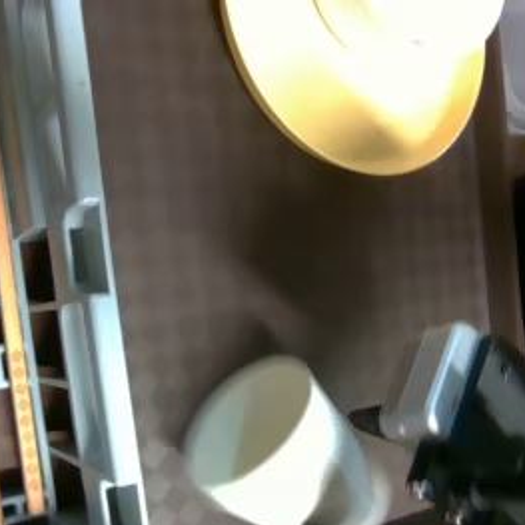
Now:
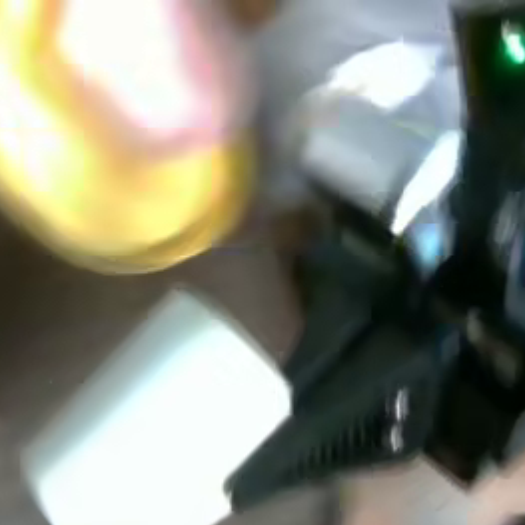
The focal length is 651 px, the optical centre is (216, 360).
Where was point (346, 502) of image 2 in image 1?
hidden
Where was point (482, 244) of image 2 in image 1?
moved
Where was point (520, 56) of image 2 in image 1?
moved
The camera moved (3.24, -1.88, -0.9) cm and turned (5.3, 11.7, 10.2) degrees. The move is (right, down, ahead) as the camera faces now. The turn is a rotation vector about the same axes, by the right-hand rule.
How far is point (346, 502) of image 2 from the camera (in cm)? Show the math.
Match in image 1: hidden, so can't triangulate
Estimated depth ≈ 49.4 cm
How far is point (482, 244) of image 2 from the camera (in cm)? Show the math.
Match in image 1: it moved, so can't triangulate
Estimated depth ≈ 19.5 cm
